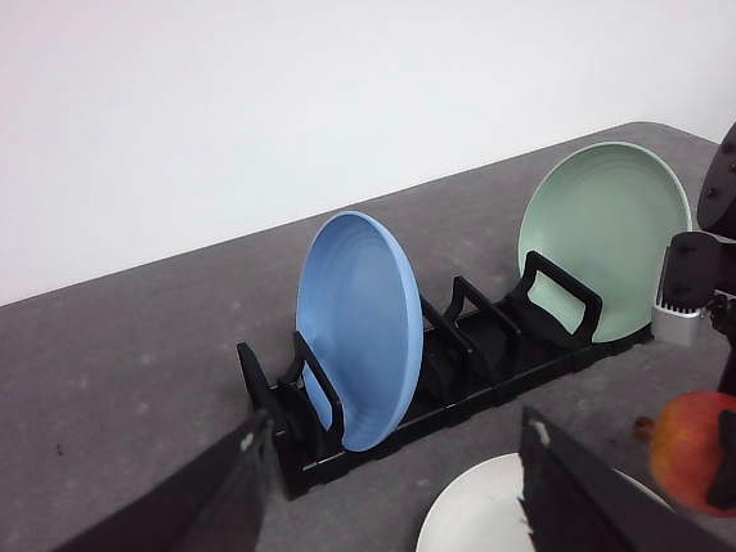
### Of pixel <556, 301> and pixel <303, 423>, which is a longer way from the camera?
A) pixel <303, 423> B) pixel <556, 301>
B)

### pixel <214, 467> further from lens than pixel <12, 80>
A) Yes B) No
B)

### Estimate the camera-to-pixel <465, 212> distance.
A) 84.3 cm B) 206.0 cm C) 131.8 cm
A)

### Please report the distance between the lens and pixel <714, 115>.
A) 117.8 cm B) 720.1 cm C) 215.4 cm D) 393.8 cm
A)

